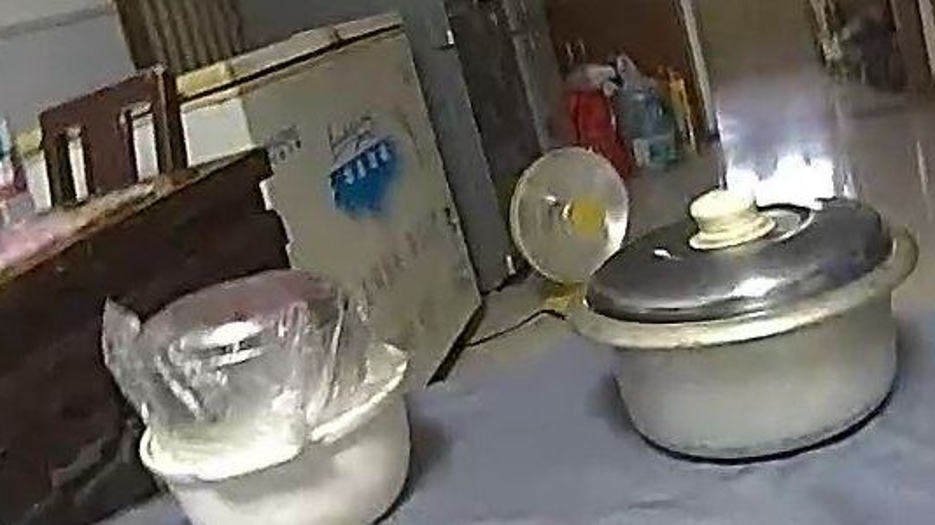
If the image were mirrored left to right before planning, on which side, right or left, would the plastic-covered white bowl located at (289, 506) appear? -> right
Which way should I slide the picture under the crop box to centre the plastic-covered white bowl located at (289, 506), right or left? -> right
